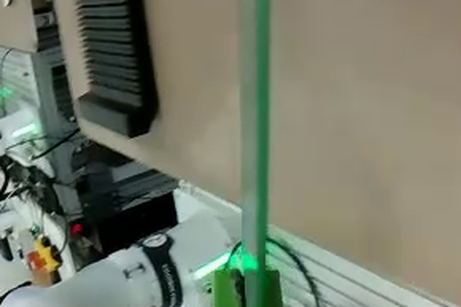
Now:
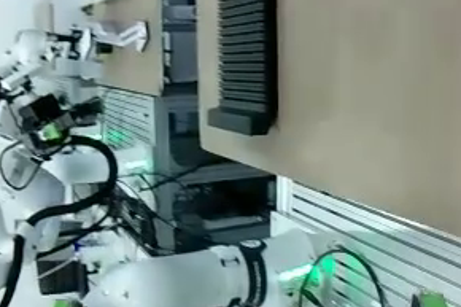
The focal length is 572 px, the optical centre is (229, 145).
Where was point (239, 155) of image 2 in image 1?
[122, 146]
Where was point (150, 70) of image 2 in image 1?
[21, 23]
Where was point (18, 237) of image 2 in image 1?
out of view
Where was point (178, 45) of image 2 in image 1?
out of view
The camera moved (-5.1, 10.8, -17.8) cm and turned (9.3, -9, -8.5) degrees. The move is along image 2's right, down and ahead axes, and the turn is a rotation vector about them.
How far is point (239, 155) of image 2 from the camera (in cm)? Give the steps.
In image 1: (122, 146)
Lens distortion: small
Without the rotation = (122, 146) rotated by (-9.3, 9, 8.5) degrees = (206, 230)
Parallax in y = 230 - 155 = 75 px
Pixels from centre = 230 - 145 = 85 px
Depth = (focal length × move down - pixels from centre × move ahead) / parallax = (572 × 10.8 - 85 × (-17.8)) / 75 = (6177.6 - (-1513)) / 75 = 7690.6 / 75 = 102.5 cm
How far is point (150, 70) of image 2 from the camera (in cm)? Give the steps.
In image 1: (21, 23)
Lens distortion: too large to triangulate
Depth by eye ≈ 203.6 cm
